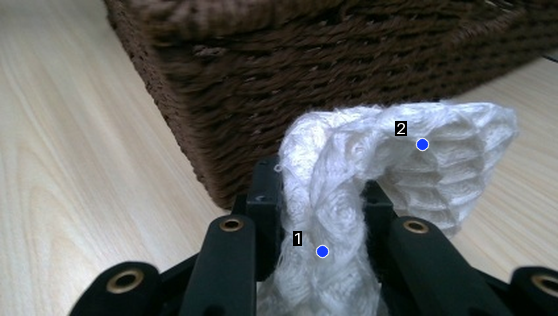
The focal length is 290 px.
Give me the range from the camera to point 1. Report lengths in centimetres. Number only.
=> 7.2
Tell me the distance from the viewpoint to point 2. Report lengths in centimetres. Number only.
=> 7.8
